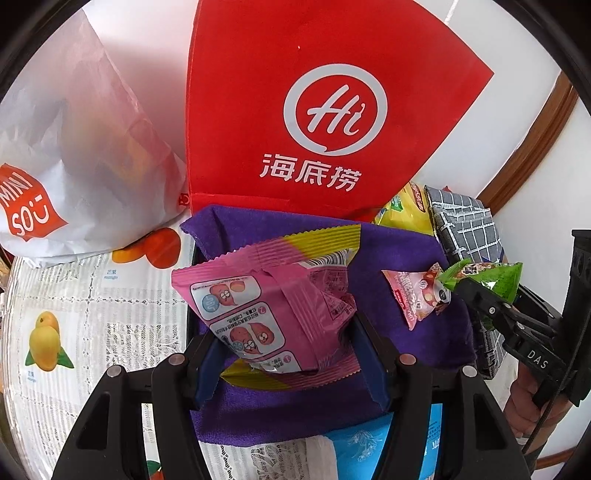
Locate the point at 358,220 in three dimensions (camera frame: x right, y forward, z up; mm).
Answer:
(81, 267, 44)

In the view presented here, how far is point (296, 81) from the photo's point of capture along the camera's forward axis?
0.396ft

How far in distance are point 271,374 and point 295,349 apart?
28 mm

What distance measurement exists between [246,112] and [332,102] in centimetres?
6.4

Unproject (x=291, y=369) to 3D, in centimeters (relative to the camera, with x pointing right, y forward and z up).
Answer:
(0.0, 8.7, -4.7)

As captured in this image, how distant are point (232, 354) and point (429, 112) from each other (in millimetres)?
229

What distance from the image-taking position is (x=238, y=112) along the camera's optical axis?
13.6 cm

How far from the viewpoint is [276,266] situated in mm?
96

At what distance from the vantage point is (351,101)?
13.7 cm

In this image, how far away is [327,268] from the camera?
104 mm

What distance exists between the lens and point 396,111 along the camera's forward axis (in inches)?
5.61

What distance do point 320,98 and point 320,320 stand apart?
0.148 metres

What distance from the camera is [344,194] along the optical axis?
226 millimetres

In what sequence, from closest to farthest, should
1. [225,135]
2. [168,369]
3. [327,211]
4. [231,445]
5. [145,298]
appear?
1. [168,369]
2. [231,445]
3. [225,135]
4. [145,298]
5. [327,211]

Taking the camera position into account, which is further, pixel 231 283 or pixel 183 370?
pixel 231 283

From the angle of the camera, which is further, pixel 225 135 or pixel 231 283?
pixel 225 135

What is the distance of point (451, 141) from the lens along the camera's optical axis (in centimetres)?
30.8
